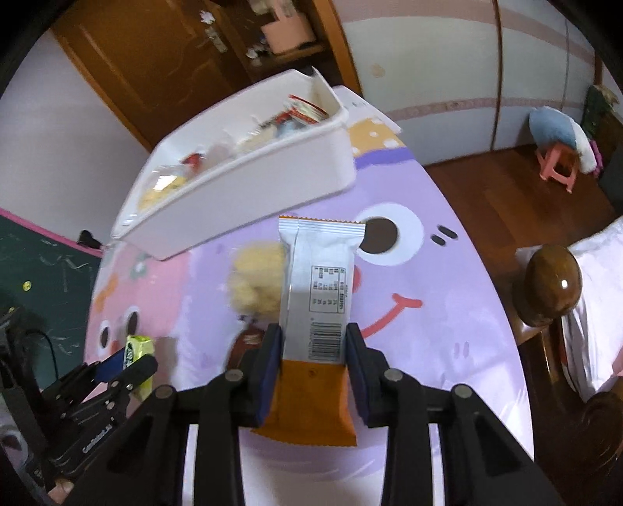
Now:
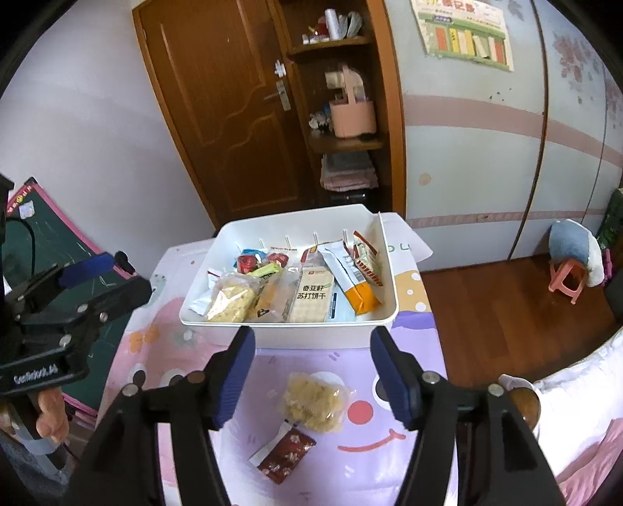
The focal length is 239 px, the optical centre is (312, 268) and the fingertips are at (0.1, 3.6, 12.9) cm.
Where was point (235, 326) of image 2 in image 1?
[162, 206]
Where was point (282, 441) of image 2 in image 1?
[235, 350]
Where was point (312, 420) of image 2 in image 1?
[271, 303]
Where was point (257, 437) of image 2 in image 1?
[212, 355]
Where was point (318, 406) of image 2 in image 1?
[274, 278]
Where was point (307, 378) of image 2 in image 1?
[256, 246]
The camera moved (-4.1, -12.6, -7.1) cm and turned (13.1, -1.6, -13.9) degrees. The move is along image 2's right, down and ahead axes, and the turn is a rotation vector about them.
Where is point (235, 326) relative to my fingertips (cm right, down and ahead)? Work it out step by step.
Match in image 1: (162, 206)
Lens distortion: too large to triangulate
Depth by eye ≈ 29.4 cm
Right of the camera ≈ -10.0 cm
Down from the camera ≈ 7.6 cm
Offset = (right, down, depth) - fingertips = (-10.0, 7.6, 29.4) - (0.1, 3.6, 12.9) = (-10.1, 4.0, 16.5) cm
Between the fingers? no
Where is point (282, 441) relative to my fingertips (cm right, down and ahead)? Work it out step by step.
Match in image 1: (235, 350)
Lens distortion: significant, but it mostly cancels in the depth
Corrected for the turn = (235, 350) rotated by (-13.1, 1.6, 13.9) degrees = (209, 392)
Parallax in x = 209 - 282 = -73 px
Pixels from centre = 209 - 312 = -103 px
Depth = (focal length * move right - pixels from centre * move ahead) / parallax = (239 * (-4.1) - (-103) * (-7.1)) / (-73) = (-979.9 - 731.3) / (-73) = -1711.2 / (-73) = 23.4 cm
Right of the camera ≈ -3.7 cm
Down from the camera ≈ 21.3 cm
Offset = (right, down, depth) - fingertips = (-3.7, 21.3, 23.4) - (0.1, 3.6, 12.9) = (-3.8, 17.7, 10.5) cm
Between the fingers? no
